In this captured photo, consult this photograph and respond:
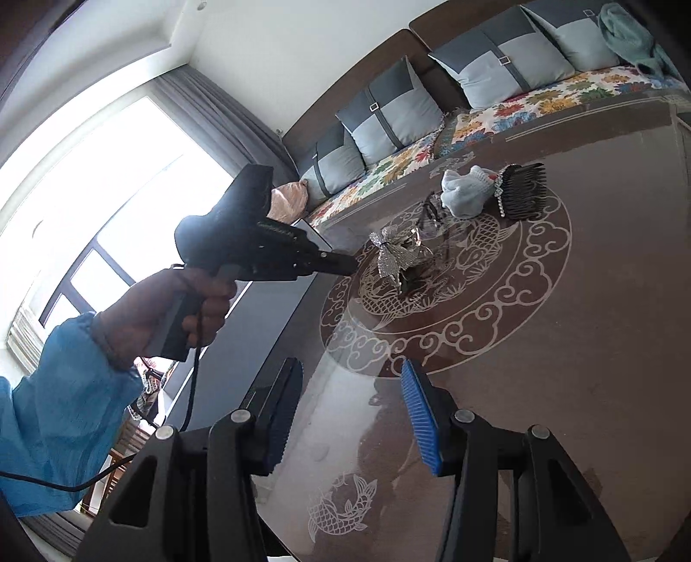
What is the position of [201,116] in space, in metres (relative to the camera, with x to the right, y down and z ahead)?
(-1.160, -1.414, 1.484)

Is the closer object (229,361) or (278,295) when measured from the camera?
(229,361)

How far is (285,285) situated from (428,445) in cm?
45.4

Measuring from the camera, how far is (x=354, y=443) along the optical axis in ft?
0.663

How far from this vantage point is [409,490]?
0.462 feet

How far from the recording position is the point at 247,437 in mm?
69

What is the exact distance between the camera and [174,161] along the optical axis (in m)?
2.527

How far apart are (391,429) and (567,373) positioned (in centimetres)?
13.6

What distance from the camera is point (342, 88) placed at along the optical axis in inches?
49.31

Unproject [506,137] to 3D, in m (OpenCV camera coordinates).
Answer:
(0.300, -0.305, 0.376)

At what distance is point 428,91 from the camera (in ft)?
3.335

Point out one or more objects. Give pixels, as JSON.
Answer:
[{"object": "window", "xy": [87, 215]}]

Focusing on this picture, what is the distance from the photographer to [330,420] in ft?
0.789

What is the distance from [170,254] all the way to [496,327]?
3474 millimetres

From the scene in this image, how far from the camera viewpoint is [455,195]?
0.899 ft

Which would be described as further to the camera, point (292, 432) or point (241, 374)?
point (241, 374)

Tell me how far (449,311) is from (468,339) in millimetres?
41

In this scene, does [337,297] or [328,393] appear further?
[337,297]
